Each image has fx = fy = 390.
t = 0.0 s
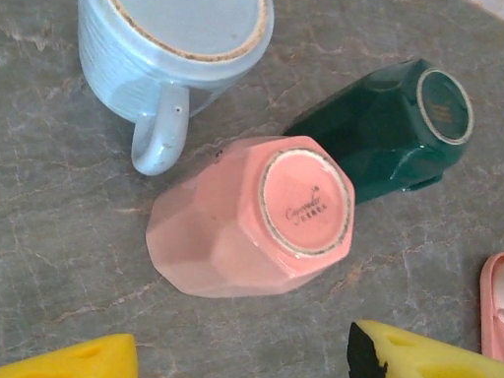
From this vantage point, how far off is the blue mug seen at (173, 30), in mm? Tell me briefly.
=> Somewhere near 186 millimetres.
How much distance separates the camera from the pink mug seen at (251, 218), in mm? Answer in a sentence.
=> It's roughly 152 millimetres from the lens.
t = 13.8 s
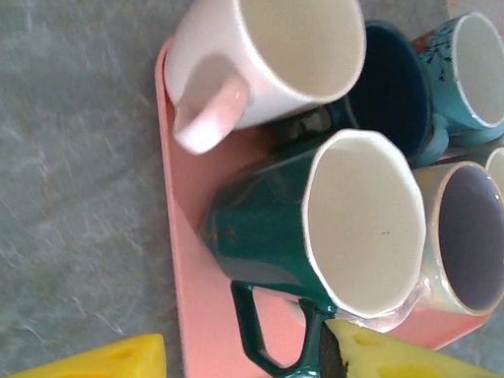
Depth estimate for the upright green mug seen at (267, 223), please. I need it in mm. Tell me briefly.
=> 172 millimetres or so.
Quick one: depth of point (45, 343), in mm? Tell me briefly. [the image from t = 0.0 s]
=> Depth: 201 millimetres.
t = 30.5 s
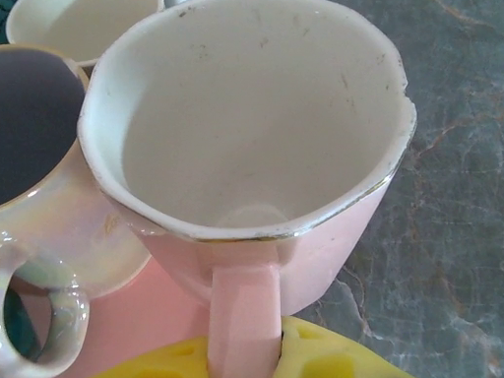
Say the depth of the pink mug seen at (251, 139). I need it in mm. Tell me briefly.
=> 150 millimetres or so.
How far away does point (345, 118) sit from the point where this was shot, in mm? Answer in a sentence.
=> It's 122 millimetres away.
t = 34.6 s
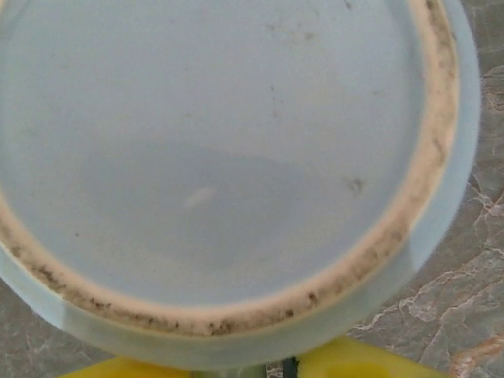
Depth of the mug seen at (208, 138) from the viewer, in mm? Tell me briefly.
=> About 72 millimetres from the camera.
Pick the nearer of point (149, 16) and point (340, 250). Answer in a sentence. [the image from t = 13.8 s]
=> It's point (340, 250).
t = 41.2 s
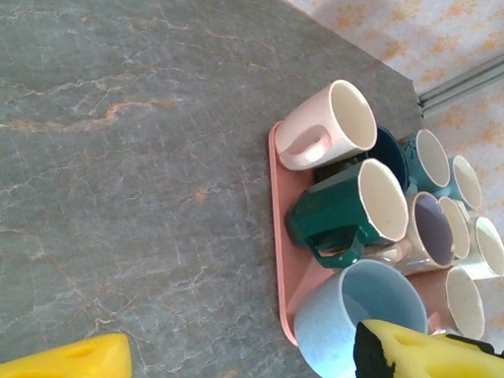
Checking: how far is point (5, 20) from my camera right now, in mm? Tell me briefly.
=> Estimated at 311 millimetres.
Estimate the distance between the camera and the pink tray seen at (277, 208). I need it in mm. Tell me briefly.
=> Close to 436 millimetres.
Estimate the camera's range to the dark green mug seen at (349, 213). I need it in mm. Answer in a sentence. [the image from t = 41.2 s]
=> The depth is 369 millimetres.
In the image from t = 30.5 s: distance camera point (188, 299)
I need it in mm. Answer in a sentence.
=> That's 223 millimetres.
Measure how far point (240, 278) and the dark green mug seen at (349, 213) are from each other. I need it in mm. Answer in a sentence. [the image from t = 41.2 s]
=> I'd say 124 millimetres.
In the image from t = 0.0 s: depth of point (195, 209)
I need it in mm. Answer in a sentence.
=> It's 173 millimetres away.
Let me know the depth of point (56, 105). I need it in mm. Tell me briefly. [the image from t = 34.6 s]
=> Looks like 72 millimetres.
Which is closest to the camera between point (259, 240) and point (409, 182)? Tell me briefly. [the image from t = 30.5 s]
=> Point (259, 240), I think.
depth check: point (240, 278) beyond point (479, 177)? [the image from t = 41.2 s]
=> no
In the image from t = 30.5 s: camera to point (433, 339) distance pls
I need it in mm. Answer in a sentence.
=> I'd say 212 millimetres.
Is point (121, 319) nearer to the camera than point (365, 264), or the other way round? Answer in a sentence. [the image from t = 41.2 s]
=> The nearer one is point (121, 319).
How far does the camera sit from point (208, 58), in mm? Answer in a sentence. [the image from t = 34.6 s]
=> The depth is 74 millimetres.
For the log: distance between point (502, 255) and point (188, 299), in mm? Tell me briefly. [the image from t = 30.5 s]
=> 189 millimetres or so.
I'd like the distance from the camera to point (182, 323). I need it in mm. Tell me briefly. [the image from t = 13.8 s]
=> Depth: 228 millimetres.
